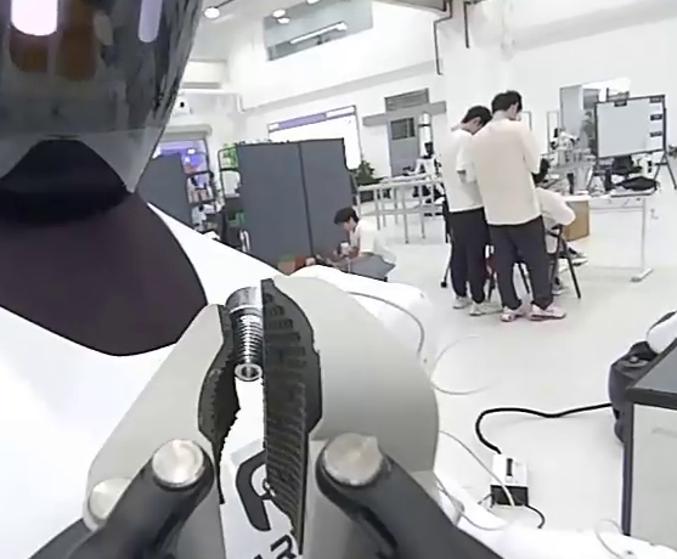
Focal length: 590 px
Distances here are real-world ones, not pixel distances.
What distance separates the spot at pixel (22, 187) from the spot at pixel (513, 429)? approx 7.6 ft
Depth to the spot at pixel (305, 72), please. Looks like 20.1 ft.
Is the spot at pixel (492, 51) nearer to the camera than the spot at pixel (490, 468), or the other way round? The spot at pixel (490, 468), by the look of it.
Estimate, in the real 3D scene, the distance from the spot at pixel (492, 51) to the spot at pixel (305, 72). Roughly 7.3 ft in a straight line.
